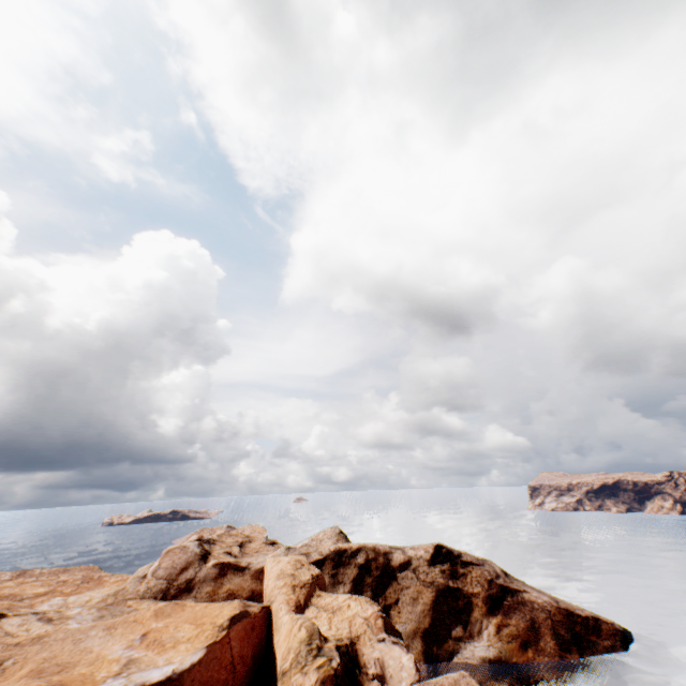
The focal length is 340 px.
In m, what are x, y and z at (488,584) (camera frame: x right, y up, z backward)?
(16.47, -27.42, -38.91)

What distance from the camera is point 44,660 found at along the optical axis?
20.0 m

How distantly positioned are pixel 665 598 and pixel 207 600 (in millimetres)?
62010

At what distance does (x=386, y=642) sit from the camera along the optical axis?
83.4 feet

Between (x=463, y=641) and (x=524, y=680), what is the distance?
19.8 ft

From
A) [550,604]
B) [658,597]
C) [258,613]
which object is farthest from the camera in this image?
[658,597]

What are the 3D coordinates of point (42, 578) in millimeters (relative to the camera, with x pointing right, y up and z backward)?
(-36898, -28874, -42094)

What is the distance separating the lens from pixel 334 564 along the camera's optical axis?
4000 centimetres

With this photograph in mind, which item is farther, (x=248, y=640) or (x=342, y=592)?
(x=342, y=592)

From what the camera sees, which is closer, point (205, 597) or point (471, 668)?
point (471, 668)

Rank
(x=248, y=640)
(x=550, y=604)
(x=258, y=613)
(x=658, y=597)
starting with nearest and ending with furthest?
(x=248, y=640), (x=258, y=613), (x=550, y=604), (x=658, y=597)

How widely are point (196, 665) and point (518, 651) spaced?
1282 inches

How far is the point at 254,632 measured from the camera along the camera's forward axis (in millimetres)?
25062

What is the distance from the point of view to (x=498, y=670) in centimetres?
3262

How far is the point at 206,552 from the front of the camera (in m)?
41.0

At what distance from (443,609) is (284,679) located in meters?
22.5

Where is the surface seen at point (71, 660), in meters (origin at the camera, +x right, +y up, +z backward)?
(-15.96, -18.66, -20.14)

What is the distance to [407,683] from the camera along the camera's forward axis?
23.0 metres

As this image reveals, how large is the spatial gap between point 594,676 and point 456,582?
13.0 m

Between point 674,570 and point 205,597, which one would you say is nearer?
point 205,597

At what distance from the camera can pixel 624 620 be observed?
4234cm

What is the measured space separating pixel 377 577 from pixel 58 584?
38.0 meters

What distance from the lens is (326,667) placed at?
70.5 ft
